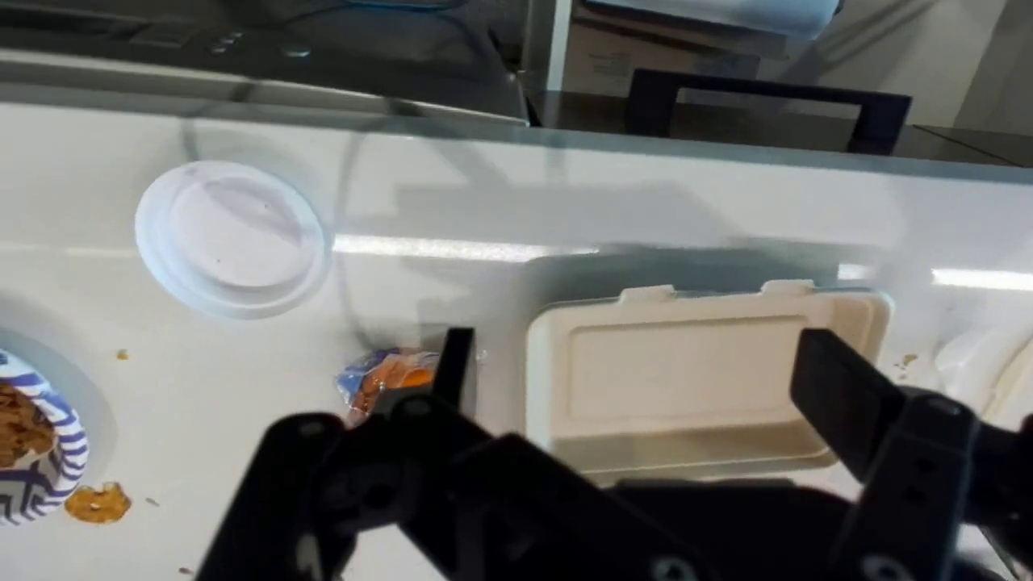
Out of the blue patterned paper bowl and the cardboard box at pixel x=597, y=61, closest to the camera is the blue patterned paper bowl.
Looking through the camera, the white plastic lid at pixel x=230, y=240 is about 327mm away.
